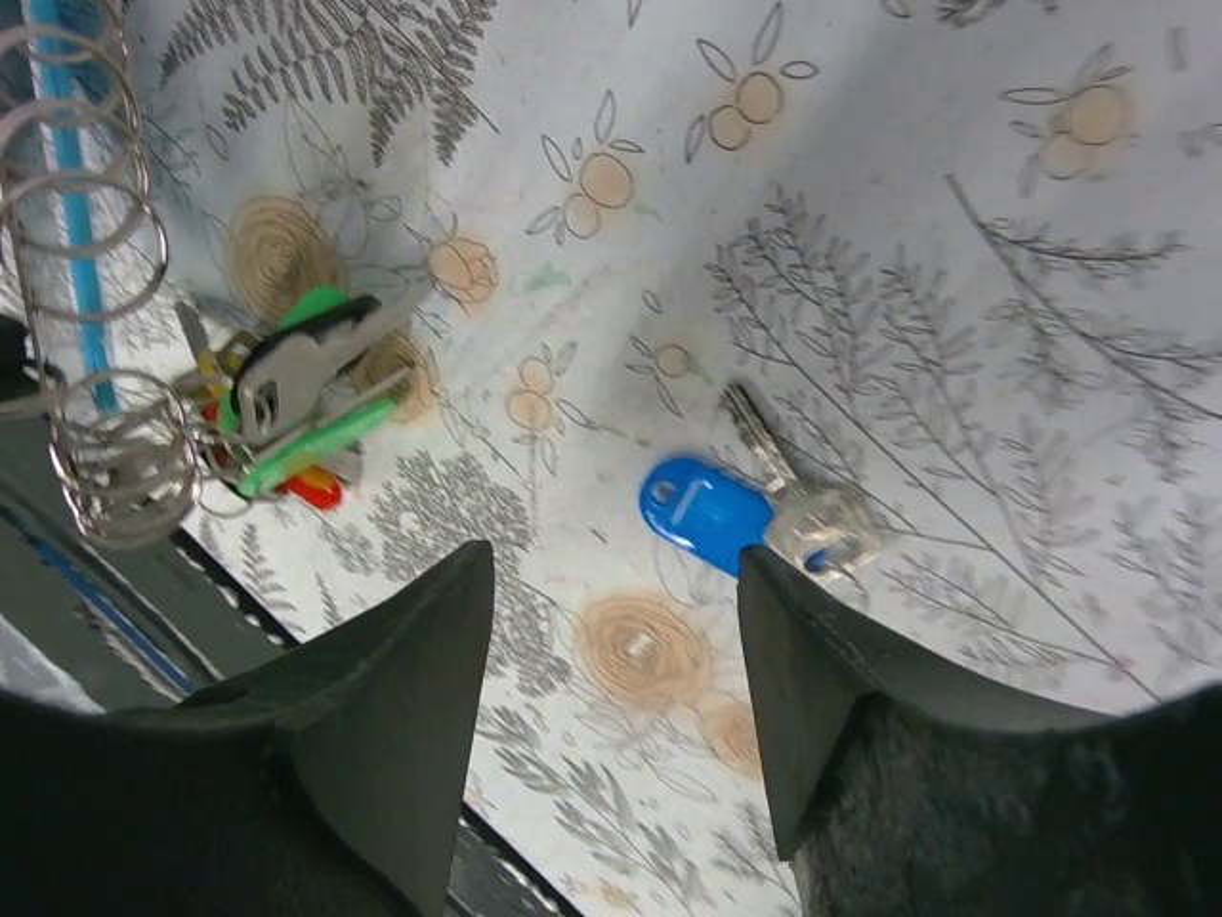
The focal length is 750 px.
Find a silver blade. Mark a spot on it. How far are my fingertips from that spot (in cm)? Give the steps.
Where the fingertips would meet: pixel (614, 560), depth ~ 14.9 cm
Silver blade: pixel (757, 438), depth ~ 17.7 cm
Forward = object depth - fingertip depth = 17.7 - 14.9 = 2.8 cm
Right of the fingertips ~ 3.4 cm
Down from the fingertips ~ -2.5 cm
Total distance = sqrt(forward**2 + right**2 + down**2) = sqrt(2.8**2 + 3.4**2 + (-2.5)**2) = 5.1 cm
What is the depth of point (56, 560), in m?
0.292
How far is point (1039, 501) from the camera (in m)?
0.161
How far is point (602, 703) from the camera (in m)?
0.228
